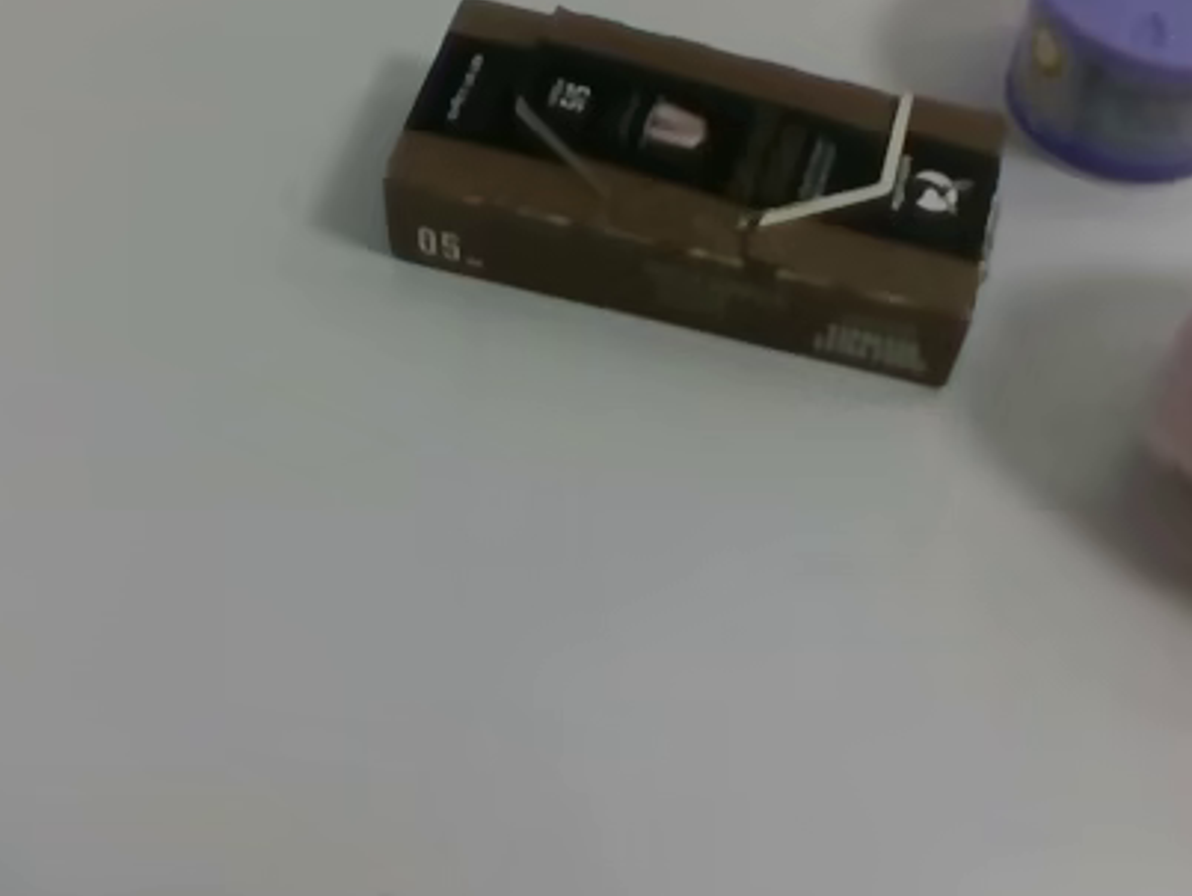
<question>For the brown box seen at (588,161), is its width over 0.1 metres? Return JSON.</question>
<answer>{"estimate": false}</answer>
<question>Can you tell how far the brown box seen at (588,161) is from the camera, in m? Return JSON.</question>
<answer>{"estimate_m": 0.458}</answer>
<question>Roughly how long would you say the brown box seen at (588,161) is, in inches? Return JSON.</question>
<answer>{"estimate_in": 5.9}</answer>
